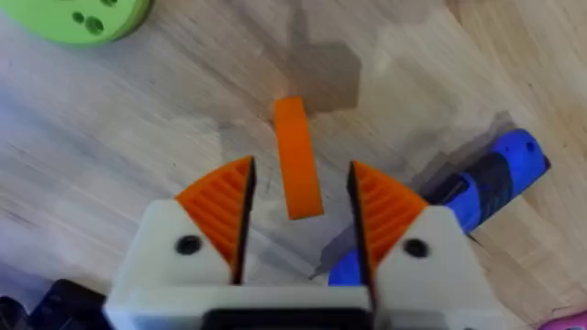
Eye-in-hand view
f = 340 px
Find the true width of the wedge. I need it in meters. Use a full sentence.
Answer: The wedge is roughly 0.019 m across.
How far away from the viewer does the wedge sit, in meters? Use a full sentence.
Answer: The wedge sits 0.191 m from the camera.
